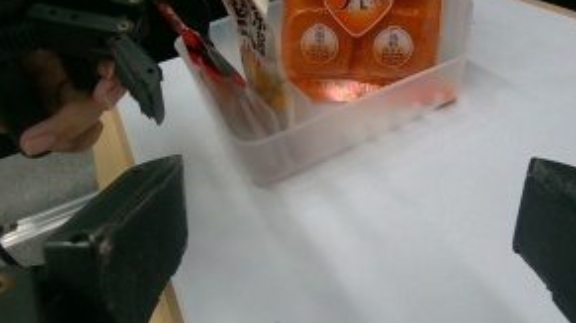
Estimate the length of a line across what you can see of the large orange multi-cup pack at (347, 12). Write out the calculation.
True span ≈ 14.3 cm
Edge pixels: (284, 12), (440, 12)
Span in the image = 440 − 284 = 156 px
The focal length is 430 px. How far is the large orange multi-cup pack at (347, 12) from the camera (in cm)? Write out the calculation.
Distance = focal length × true span ÷ span in the image = 430 × 14.3 ÷ 156 = 39.4 cm
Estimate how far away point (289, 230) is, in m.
0.31
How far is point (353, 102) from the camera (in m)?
0.33
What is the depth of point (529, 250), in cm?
8.4
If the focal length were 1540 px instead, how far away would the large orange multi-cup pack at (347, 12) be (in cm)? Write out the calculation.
Distance = focal length × true span ÷ span in the image = 1540 × 14.3 ÷ 156 = 141.2 cm
